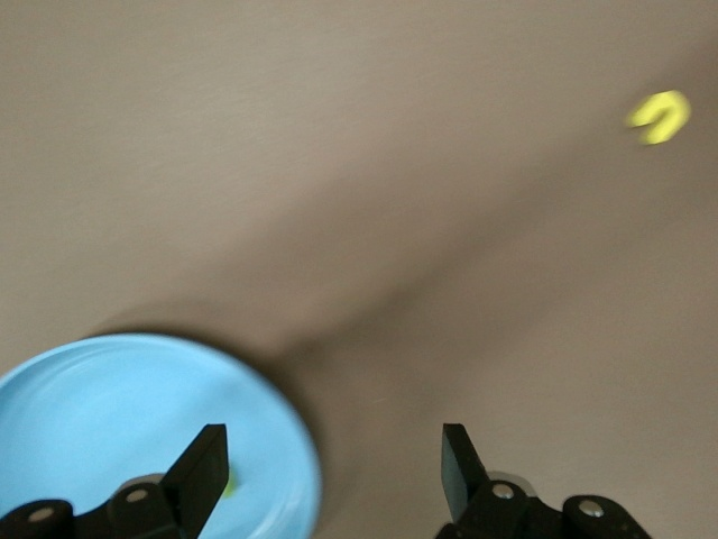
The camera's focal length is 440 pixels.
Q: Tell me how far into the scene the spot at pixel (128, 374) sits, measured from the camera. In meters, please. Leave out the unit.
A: 0.250
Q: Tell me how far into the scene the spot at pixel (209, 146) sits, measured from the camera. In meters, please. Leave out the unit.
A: 0.231
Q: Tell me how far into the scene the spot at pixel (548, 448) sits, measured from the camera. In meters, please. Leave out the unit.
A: 0.296
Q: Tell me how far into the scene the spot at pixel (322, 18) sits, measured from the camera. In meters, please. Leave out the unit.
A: 0.222
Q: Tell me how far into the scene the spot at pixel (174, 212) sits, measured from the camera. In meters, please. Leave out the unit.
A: 0.237
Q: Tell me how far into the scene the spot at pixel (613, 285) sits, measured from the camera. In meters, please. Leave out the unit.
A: 0.273
